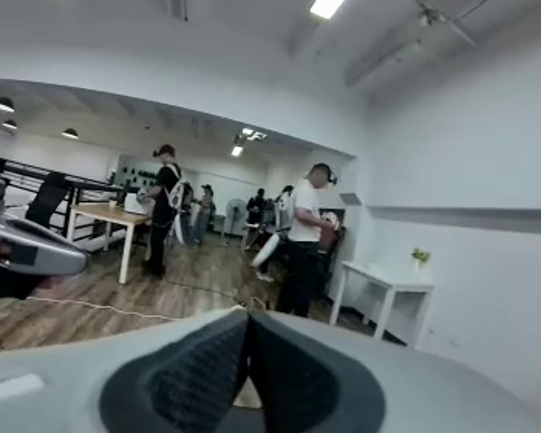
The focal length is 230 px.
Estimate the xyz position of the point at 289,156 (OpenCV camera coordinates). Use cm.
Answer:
(54.5, -162.9, 624.7)

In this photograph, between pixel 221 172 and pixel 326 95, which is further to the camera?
pixel 221 172

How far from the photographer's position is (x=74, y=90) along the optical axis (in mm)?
2242

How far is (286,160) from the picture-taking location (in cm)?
629.9

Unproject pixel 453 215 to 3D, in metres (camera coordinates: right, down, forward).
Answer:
(1.784, 0.023, 1.983)

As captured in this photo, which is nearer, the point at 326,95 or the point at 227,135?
the point at 326,95

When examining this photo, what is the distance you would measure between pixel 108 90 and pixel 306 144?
2795mm

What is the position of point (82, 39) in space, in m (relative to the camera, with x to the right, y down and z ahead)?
(-2.547, -2.402, 2.055)

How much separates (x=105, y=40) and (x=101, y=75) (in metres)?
0.541

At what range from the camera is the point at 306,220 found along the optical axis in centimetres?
229.2

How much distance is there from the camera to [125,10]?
2.153 metres

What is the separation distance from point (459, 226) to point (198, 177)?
517.9cm

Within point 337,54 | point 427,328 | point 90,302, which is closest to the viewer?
point 90,302

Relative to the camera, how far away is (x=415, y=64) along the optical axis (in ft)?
7.389

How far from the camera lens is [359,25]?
2.094 meters

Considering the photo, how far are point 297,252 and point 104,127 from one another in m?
5.568

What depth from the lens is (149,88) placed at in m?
2.423

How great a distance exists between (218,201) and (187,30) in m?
3.899

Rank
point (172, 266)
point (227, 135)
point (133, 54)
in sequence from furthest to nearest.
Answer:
point (227, 135) > point (172, 266) > point (133, 54)

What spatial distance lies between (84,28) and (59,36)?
40.9 cm

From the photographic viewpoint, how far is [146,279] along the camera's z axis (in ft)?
9.059

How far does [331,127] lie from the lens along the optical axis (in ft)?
10.212

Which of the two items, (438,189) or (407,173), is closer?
(438,189)
